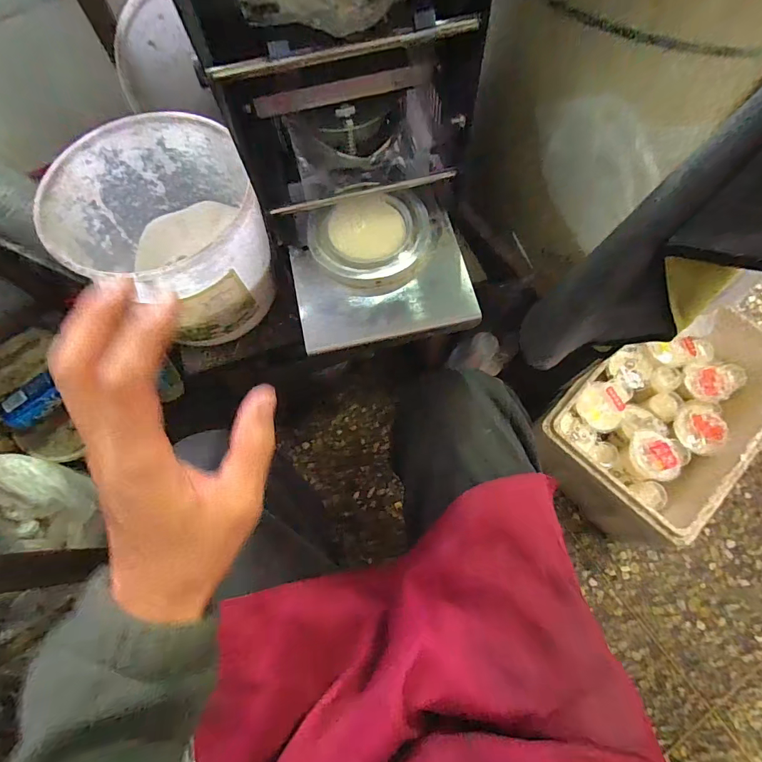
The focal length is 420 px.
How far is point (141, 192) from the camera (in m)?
0.410
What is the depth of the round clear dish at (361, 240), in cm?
44.0
